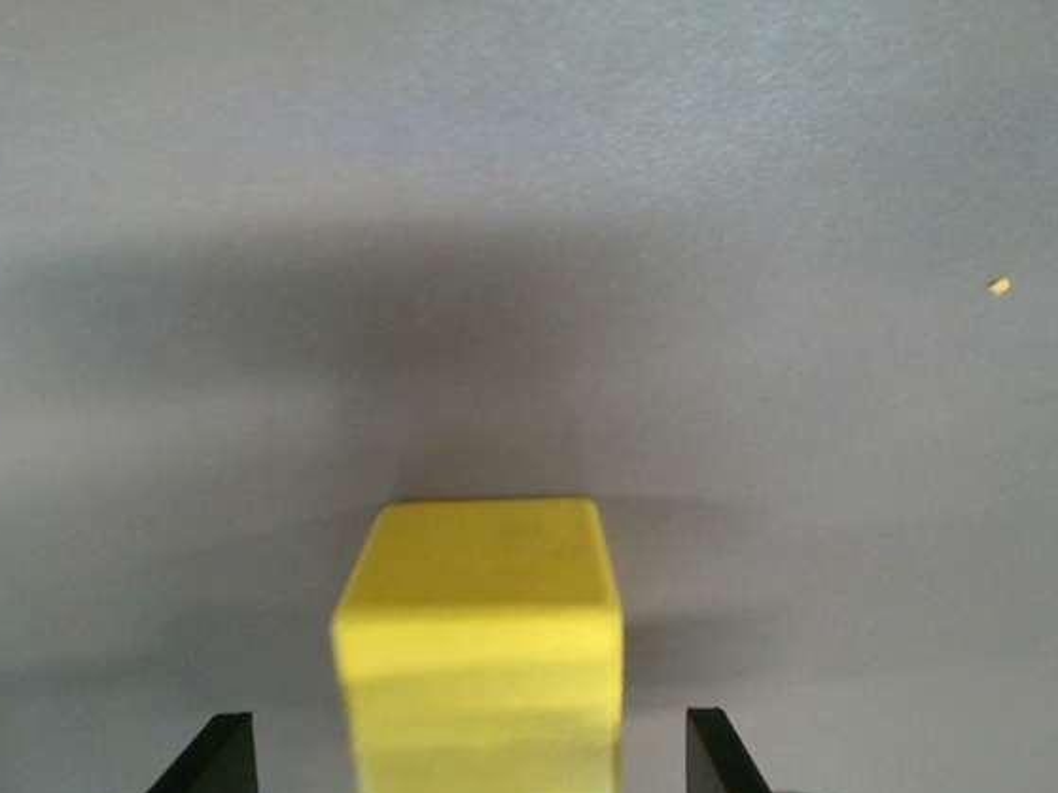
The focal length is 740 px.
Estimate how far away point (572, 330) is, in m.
0.148
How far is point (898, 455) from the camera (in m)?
0.157
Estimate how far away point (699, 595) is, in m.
0.169
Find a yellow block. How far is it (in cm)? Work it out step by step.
Location: (479, 625)
Opposite edges: (338, 671), (622, 663)
Span in the image = √((622 − 338)² + (671 − 663)²) = 284 px
Physical span ≈ 4.8 cm
Distance = focal length × physical span ÷ span in the image = 740 × 4.8 ÷ 284 = 12.5 cm
